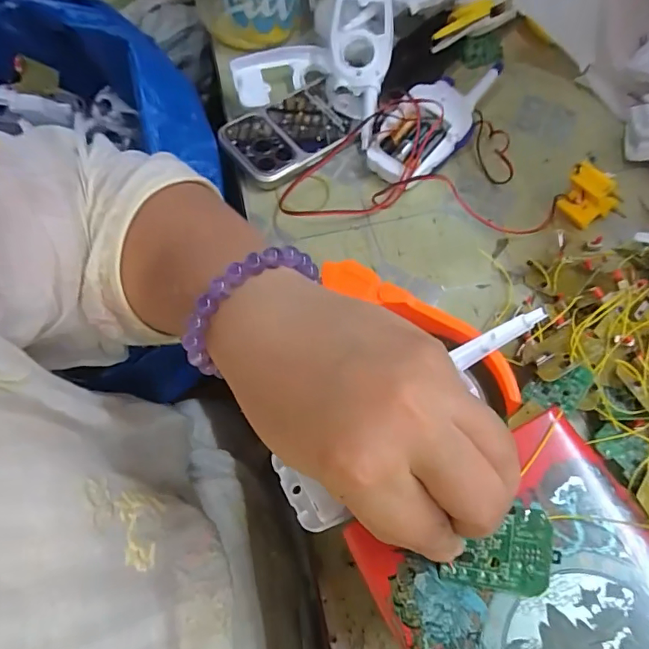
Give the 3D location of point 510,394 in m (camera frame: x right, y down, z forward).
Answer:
(0.100, 0.038, 0.240)

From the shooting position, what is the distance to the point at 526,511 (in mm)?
177

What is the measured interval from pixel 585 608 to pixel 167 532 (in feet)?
0.678

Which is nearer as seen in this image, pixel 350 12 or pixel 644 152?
pixel 644 152

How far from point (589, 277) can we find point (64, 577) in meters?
0.364

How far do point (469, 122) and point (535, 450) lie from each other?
32.9cm

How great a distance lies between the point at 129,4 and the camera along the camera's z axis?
26.41 inches

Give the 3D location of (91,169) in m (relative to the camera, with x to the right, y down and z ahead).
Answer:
(-0.125, -0.083, 0.280)

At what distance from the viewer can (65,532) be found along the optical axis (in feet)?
0.674

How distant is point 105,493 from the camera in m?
0.234

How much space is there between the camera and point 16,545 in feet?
0.620

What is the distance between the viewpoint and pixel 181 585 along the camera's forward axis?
0.873 ft

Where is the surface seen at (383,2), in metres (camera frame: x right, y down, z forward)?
(0.060, -0.302, 0.466)

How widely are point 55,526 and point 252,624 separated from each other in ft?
0.531

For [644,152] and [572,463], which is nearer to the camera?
[572,463]

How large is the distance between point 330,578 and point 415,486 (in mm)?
162

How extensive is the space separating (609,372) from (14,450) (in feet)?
1.084

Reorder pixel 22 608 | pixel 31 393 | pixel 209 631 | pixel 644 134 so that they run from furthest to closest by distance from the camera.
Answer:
pixel 644 134, pixel 209 631, pixel 31 393, pixel 22 608

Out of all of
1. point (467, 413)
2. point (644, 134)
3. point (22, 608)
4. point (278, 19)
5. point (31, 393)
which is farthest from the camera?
point (278, 19)

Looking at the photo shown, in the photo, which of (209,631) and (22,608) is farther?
(209,631)

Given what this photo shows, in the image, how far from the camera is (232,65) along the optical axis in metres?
0.486

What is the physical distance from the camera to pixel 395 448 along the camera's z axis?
0.132m

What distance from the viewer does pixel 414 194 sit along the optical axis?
41.8 cm
